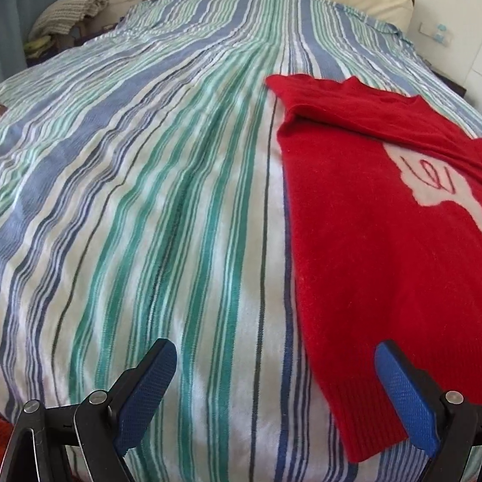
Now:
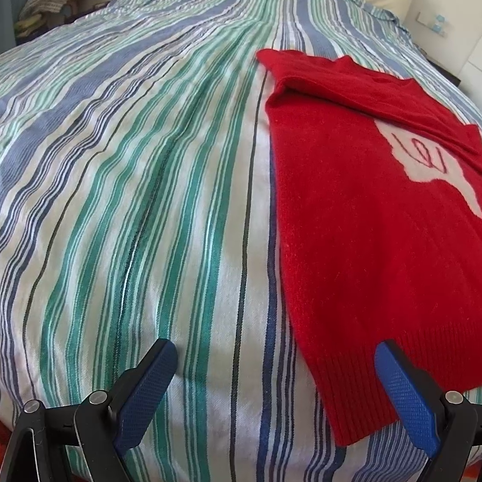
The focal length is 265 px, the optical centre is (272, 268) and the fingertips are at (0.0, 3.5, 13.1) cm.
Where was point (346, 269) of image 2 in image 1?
[358, 298]
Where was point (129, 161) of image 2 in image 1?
[148, 196]
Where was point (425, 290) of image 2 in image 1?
[434, 314]
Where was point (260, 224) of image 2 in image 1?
[276, 257]
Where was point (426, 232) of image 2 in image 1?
[435, 257]
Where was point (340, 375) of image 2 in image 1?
[352, 398]
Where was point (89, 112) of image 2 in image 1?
[106, 143]
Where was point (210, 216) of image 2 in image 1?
[229, 251]
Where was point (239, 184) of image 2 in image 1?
[255, 217]
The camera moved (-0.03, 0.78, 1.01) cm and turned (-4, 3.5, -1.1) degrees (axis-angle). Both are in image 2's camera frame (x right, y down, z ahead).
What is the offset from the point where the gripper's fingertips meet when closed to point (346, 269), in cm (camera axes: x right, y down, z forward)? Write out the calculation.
Same point in image 1: (358, 298)
Lens distortion: too large to triangulate
Depth by eye ≈ 14.3 cm
Right of the camera = (x − centre x) × depth / focal length = (346 − 272) × 14.3 / 265 = 4.0 cm
Down from the camera = (y − centre y) × depth / focal length = (269 − 268) × 14.3 / 265 = 0.1 cm
Offset = (right, down, depth) − fingertips = (4.0, 0.1, 14.3) − (0.0, 3.5, 13.1) = (4.0, -3.4, 1.2) cm
If I closed now, would that point be between the fingertips? no
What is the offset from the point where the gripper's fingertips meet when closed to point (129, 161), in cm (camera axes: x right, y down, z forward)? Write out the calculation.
Same point in image 1: (148, 196)
Lens distortion: too large to triangulate
Depth by eye ≈ 15.5 cm
Right of the camera ≈ -10.1 cm
Down from the camera ≈ -7.5 cm
Offset = (right, down, depth) − fingertips = (-10.1, -7.5, 15.5) − (0.0, 3.5, 13.1) = (-10.1, -11.0, 2.4) cm
If I closed now, would that point be between the fingertips? no
